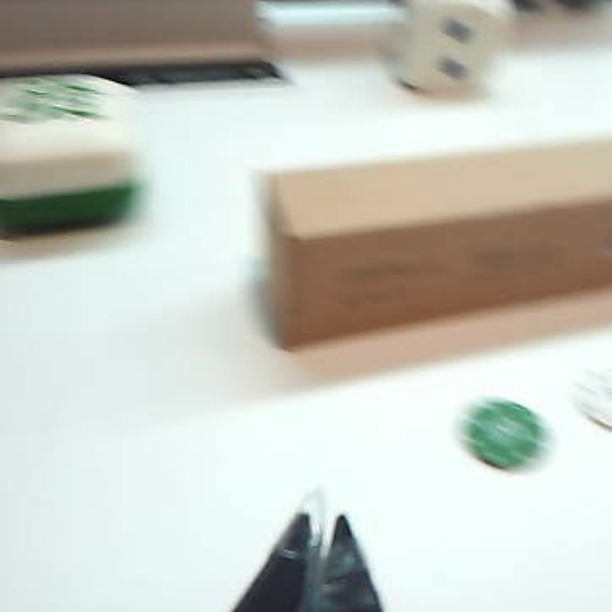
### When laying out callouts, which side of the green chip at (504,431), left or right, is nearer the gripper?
left

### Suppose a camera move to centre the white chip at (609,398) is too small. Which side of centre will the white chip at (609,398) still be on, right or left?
right

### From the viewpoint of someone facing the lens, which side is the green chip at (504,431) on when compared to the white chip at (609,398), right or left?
right

